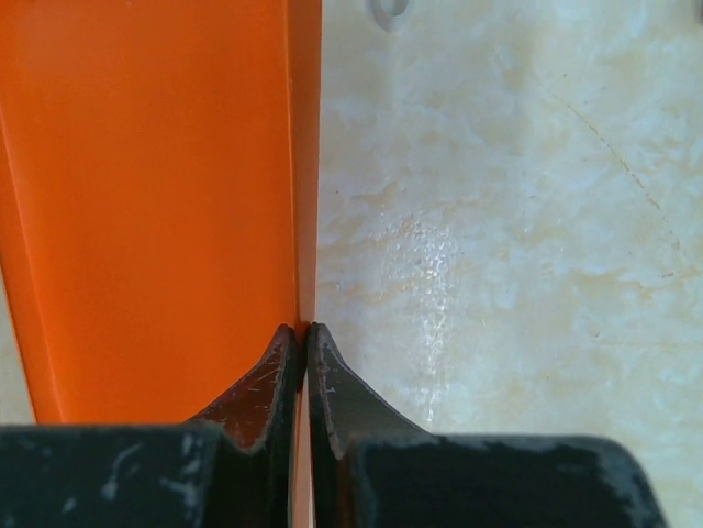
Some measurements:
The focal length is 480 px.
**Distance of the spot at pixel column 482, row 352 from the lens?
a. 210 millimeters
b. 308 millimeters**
b.

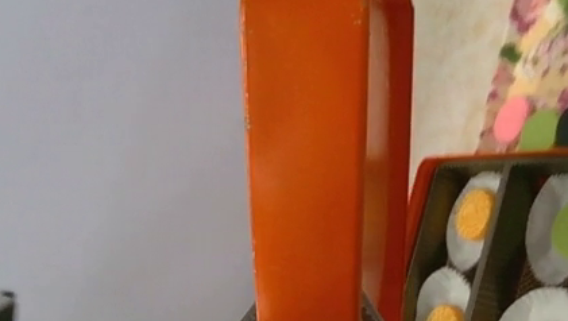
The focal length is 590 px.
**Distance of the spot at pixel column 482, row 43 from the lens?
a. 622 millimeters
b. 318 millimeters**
a.

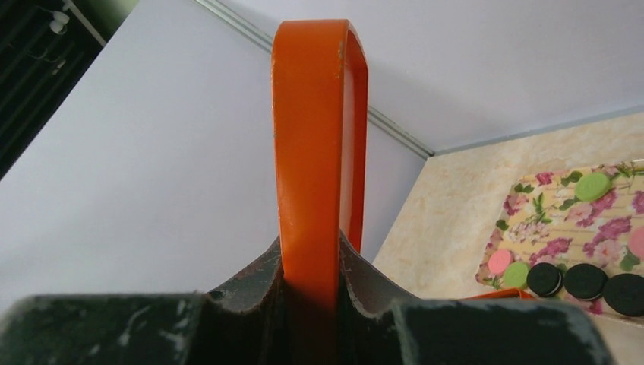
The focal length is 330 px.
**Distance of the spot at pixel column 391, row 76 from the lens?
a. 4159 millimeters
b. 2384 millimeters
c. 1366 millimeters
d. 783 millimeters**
d.

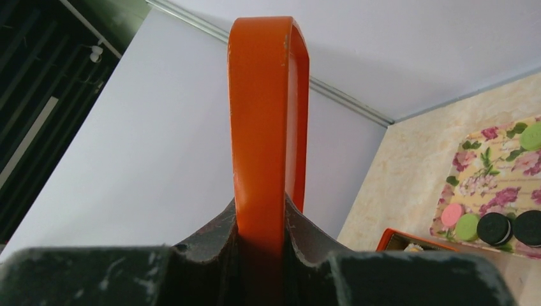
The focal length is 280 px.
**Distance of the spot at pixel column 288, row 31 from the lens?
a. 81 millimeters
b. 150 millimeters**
a.

